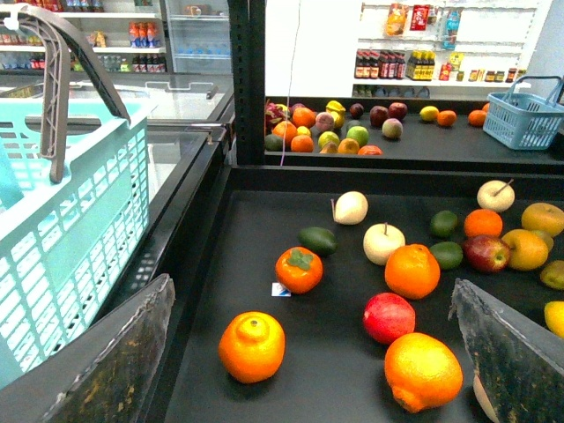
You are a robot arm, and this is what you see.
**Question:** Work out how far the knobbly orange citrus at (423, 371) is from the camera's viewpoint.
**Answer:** About 444 mm.

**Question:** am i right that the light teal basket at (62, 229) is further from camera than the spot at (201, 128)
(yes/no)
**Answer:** No.

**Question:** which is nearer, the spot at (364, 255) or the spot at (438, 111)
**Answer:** The spot at (364, 255) is nearer.

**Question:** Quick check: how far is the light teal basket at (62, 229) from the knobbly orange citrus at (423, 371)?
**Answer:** They're about 436 mm apart.

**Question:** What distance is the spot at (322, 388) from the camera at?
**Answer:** Depth: 497 mm.

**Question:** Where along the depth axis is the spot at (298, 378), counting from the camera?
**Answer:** 509 mm or so.

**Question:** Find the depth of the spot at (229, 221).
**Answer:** Somewhere near 865 mm.

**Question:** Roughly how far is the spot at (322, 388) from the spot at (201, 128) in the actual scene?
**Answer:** Looks like 749 mm.

